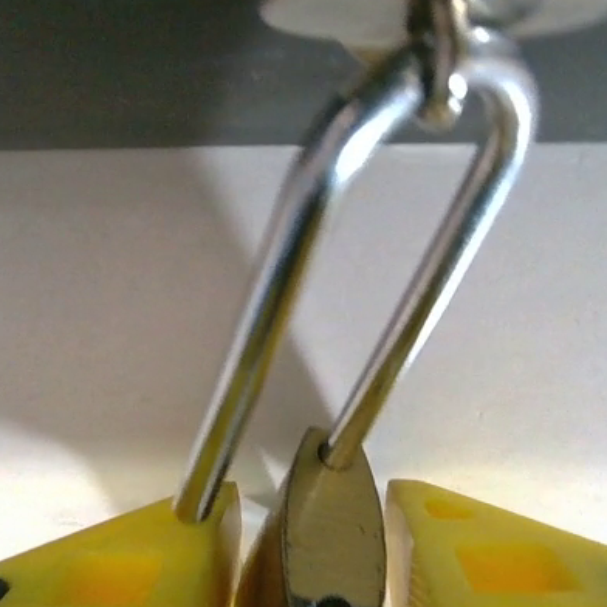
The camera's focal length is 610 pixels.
fingertip-to-padlock seen at 332,558 distance (mm): 21
